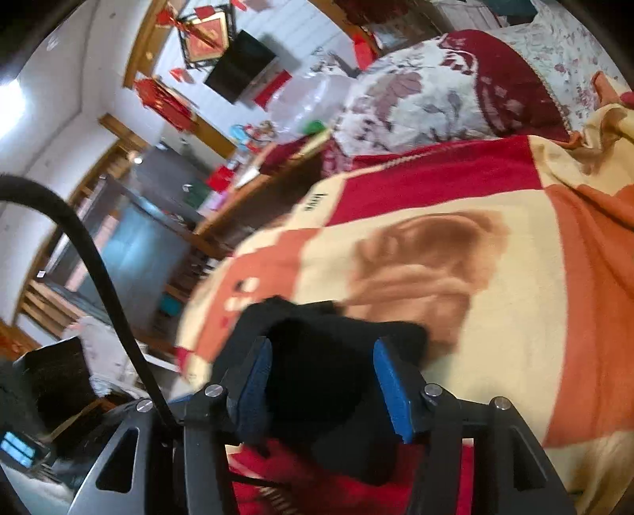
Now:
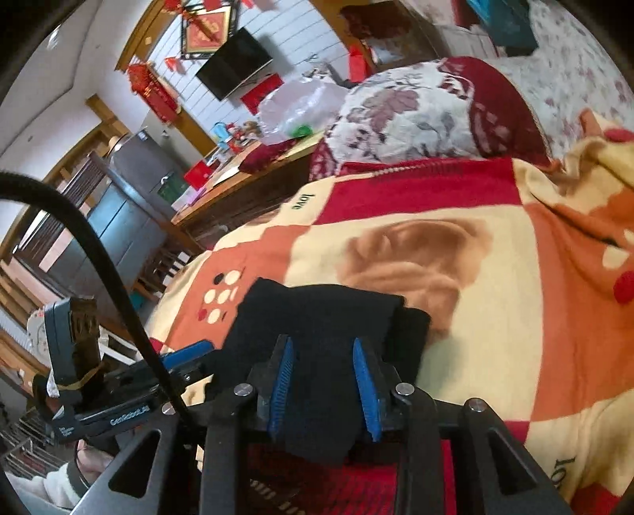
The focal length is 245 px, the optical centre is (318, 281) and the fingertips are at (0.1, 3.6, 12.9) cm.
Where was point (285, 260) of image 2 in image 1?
[297, 266]
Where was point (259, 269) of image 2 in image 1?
[274, 276]
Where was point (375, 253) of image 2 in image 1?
[382, 256]
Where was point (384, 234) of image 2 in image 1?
[391, 234]
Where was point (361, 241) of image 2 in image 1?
[368, 243]
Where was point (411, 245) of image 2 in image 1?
[419, 245]
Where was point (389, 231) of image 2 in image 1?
[397, 231]
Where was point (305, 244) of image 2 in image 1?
[315, 249]
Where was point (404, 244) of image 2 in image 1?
[412, 244]
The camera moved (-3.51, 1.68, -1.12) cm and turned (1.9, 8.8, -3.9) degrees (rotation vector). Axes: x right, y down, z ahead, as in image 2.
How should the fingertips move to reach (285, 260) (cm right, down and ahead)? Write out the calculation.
In image 1: (297, 266)
Lens distortion: small
With the camera's turn undone = (297, 266) rotated by (-1.9, -8.8, 3.9) degrees = (259, 271)
Disparity in x = 259 − 285 = -26 px
Pixels from centre = 259 − 318 = -59 px
Depth = (focal length × move right − pixels from centre × move ahead) ÷ disparity = (245 × (-3.51) − (-59) × (-1.12)) ÷ (-26) = (-859.95 − 66.08) ÷ (-26) = -926.03 ÷ (-26) = 35.6 cm
Right of the camera = (x − centre x) × depth ÷ focal length = (285 − 318) × 35.6 ÷ 245 = -4.8 cm
Down from the camera = (y − centre y) × depth ÷ focal length = (260 − 281) × 35.6 ÷ 245 = -3.1 cm
From the fingertips = (right, down, depth) − fingertips = (-4.8, -3.1, 35.6) − (0.1, 3.6, 12.9) = (-4.9, -6.7, 22.7) cm
Would closing now pinch that exact spot? no
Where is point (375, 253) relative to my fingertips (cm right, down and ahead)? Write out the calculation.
In image 1: (382, 256)
Lens distortion: small
With the camera's turn undone = (382, 256) rotated by (-1.9, -8.8, 3.9) degrees = (344, 268)
Disparity in x = 344 − 375 = -31 px
Pixels from centre = 344 − 318 = 26 px
Depth = (focal length × move right − pixels from centre × move ahead) ÷ disparity = (245 × (-3.51) − 26 × (-1.12)) ÷ (-31) = (-859.95 − (-29.12)) ÷ (-31) = -830.83 ÷ (-31) = 26.8 cm
Right of the camera ≈ 6.4 cm
Down from the camera ≈ -3.1 cm
From the fingertips = (right, down, depth) − fingertips = (6.4, -3.1, 26.8) − (0.1, 3.6, 12.9) = (6.3, -6.7, 13.9) cm
Would closing now pinch that exact spot? no
